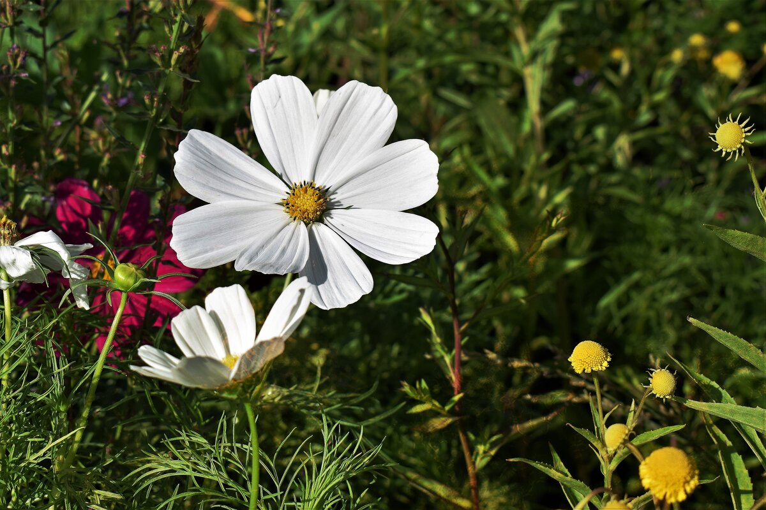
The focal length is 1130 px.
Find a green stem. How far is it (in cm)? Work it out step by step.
Position in the image: (95, 384)
Opposite edges: (62, 470), (126, 292)
Apparent size = √((126 - 62)² + (470 - 292)²) = 189 px
Physical size ≈ 5.1 cm
Distance = focal length · physical size / apparent size = 1130 · 5.1 / 189 = 30.5 cm
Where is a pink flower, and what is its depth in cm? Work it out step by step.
Position in the image: (126, 252)
Opposite edges: (79, 180), (168, 322)
Apparent size = √((168 - 79)² + (322 - 180)²) = 168 px
Physical size ≈ 5.7 cm
Distance = focal length · physical size / apparent size = 1130 · 5.7 / 168 = 38.3 cm
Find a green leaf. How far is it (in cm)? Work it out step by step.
Position in the image: (556, 476)
Opposite edges: (506, 459), (594, 502)
Apparent size = √((594 - 506)² + (502 - 459)²) = 98 px
Physical size ≈ 2.7 cm
Distance = focal length · physical size / apparent size = 1130 · 2.7 / 98 = 31.1 cm
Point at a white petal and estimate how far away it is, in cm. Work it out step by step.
Position in the image: (383, 233)
Opposite edges: (324, 219), (434, 244)
Apparent size = √((434 - 324)² + (244 - 219)²) = 113 px
Physical size ≈ 3.4 cm
Distance = focal length · physical size / apparent size = 1130 · 3.4 / 113 = 34.0 cm
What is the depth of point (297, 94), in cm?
34.6
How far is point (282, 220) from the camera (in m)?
0.341
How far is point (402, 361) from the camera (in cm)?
46.2
